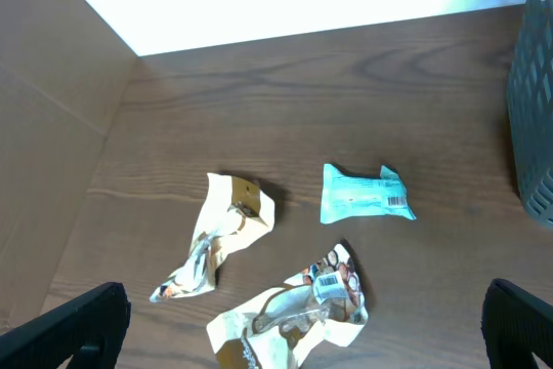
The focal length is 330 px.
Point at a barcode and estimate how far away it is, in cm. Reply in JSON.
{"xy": [395, 201], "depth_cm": 42.7}
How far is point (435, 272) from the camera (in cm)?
41.3
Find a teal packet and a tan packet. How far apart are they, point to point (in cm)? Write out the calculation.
Teal packet: at (356, 196), depth ~ 44.2 cm
Tan packet: at (236, 216), depth ~ 47.6 cm
Gap in the image plane ~ 16.8 cm
Depth gap = 47.6 - 44.2 = 3.4 cm
Distance = sqrt(gap in the image plane**2 + depth gap**2) = sqrt(16.8**2 + 3.4**2) = 17.1 cm
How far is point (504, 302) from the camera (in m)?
0.08
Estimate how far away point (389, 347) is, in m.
0.40
